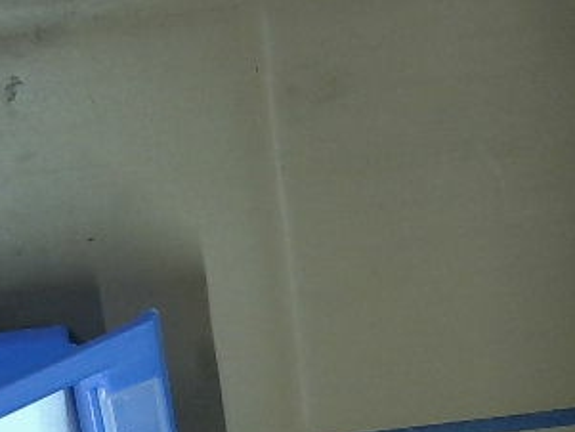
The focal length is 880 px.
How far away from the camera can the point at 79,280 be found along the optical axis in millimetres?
442

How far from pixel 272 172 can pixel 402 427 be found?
6.16 inches

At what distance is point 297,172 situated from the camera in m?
0.435

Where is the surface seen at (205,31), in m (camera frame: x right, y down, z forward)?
(-0.039, -0.087, 0.413)

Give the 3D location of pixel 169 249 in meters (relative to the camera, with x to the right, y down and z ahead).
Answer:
(-0.059, 0.017, 0.441)

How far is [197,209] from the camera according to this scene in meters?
0.436

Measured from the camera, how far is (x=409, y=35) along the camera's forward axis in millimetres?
420

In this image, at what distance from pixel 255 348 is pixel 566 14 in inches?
8.84

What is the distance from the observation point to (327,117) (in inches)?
16.86

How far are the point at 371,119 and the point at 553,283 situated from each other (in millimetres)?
129

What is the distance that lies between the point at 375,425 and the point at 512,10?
0.224 metres

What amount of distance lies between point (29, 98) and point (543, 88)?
24.7cm

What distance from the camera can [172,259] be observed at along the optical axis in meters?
0.442

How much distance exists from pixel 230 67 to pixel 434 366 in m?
0.188

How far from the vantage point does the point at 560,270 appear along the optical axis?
0.458 meters

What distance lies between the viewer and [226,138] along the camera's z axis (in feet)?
1.404

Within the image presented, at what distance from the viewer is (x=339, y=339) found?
18.11 inches

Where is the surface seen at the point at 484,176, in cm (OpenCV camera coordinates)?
(9.7, -1.9, 44.2)
